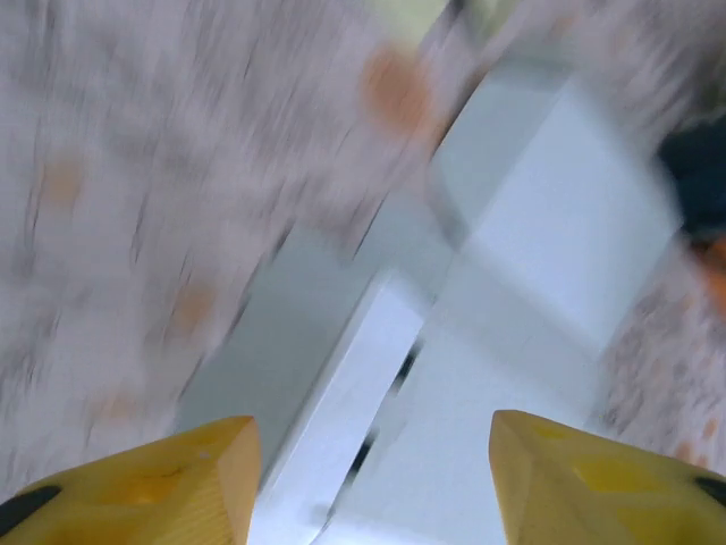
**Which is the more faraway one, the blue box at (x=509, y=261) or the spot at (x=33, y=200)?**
The blue box at (x=509, y=261)

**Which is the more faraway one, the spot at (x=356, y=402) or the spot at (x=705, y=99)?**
The spot at (x=705, y=99)

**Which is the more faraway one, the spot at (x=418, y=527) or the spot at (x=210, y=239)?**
The spot at (x=418, y=527)

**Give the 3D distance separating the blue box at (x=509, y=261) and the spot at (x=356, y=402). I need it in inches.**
About 5 in

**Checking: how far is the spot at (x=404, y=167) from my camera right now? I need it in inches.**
About 8 in

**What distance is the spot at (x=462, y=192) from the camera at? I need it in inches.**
About 9 in

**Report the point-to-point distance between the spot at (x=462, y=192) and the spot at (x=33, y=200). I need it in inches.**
About 7 in

